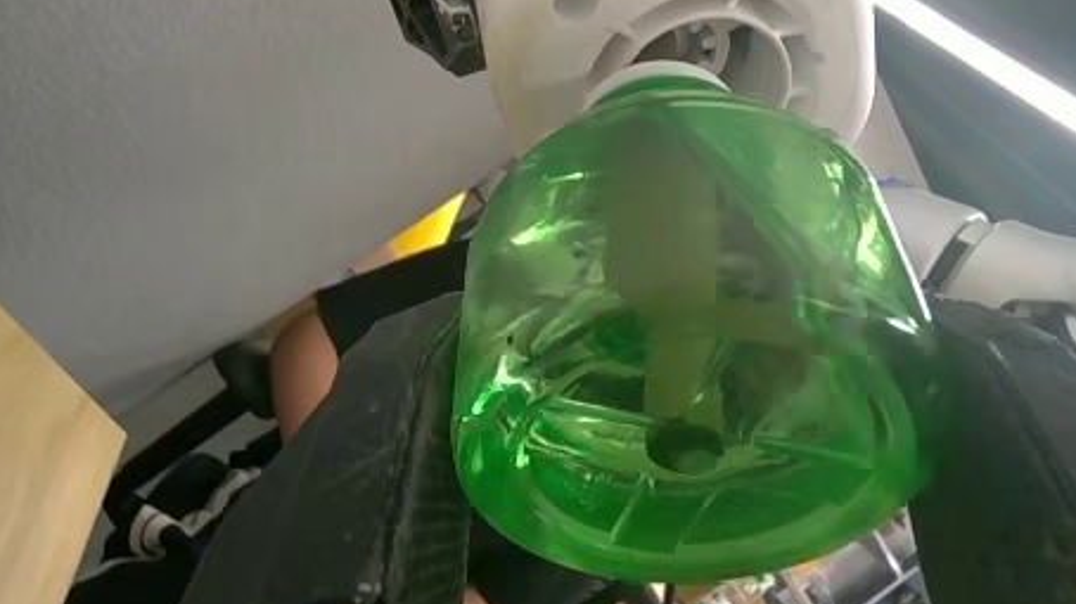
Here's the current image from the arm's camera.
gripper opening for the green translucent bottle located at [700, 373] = 40 millimeters
